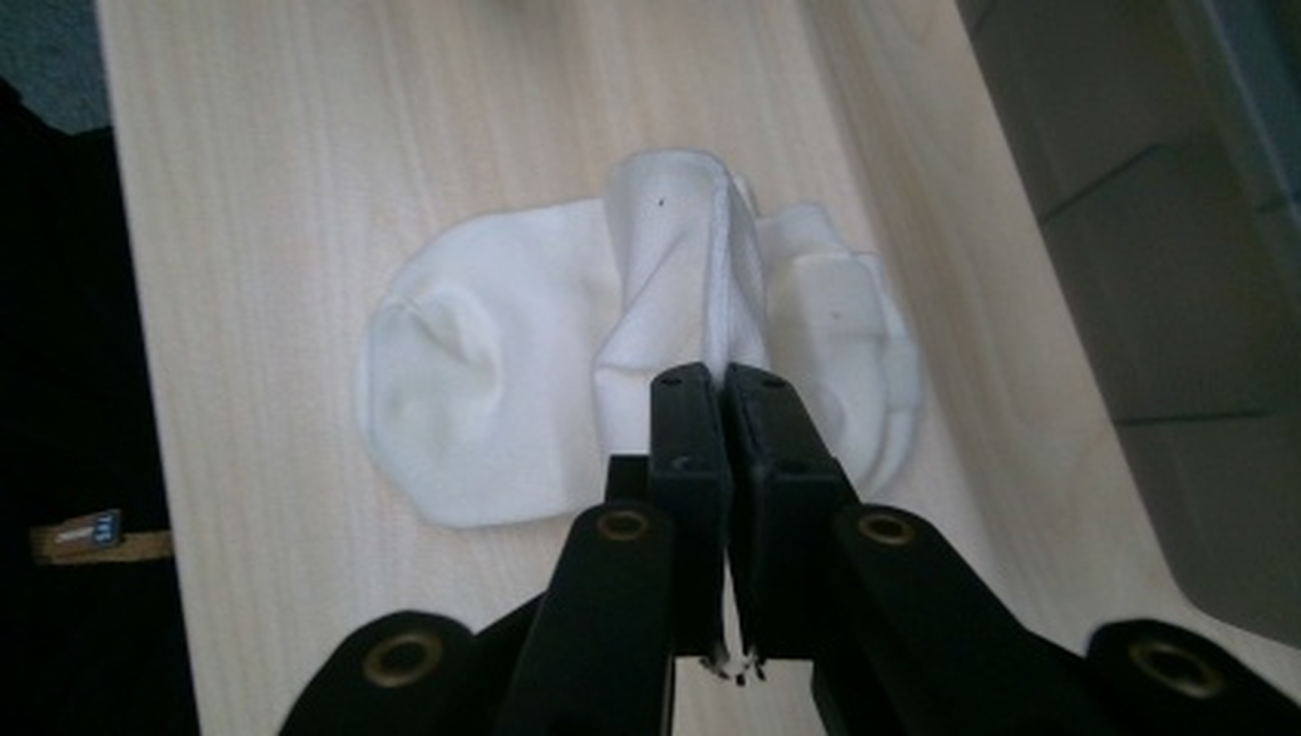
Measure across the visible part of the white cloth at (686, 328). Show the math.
Real span: about 14.8 cm
Edges: (363, 354), (898, 312)
Span in the image = sqrt((898 - 363)^2 + (354 - 312)^2) = 537 px
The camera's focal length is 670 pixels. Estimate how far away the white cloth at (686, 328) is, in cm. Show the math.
Depth = focal length * real span / span in the image = 670 * 14.8 / 537 = 18.5 cm
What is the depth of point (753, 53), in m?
0.196
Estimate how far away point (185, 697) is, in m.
0.253
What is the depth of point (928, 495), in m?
0.178
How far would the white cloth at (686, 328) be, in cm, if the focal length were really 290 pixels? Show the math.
Depth = focal length * real span / span in the image = 290 * 14.8 / 537 = 8.0 cm
